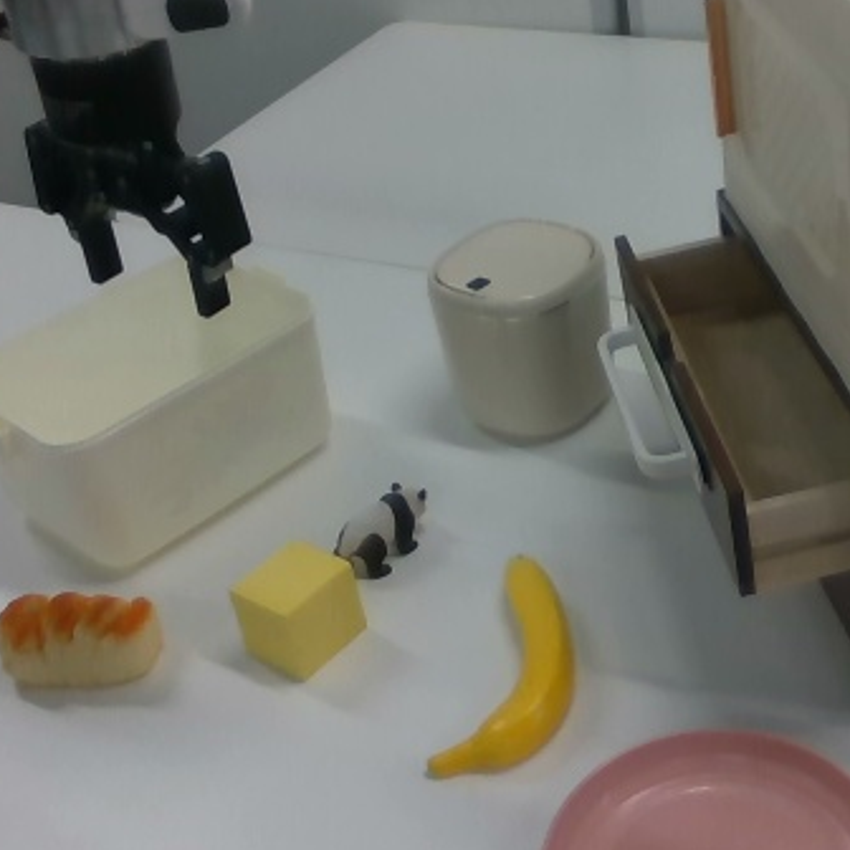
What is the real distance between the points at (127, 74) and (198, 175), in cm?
6.6
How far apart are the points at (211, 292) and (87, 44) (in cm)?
16.3
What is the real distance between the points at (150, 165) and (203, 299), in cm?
8.7
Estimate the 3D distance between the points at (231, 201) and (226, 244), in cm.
2.5
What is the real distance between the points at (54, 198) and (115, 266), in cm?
5.8
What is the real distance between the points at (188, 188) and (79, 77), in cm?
8.3
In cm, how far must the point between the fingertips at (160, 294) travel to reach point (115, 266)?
4.5
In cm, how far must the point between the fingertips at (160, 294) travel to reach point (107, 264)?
4.5
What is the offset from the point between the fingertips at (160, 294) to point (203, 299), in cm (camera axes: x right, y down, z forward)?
3.6, 0.5, -3.7
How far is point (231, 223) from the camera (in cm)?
89.3
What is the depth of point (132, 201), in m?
0.891
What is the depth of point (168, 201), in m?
0.900
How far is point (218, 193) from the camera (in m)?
0.880
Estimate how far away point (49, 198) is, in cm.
94.4
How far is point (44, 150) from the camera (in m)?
0.922
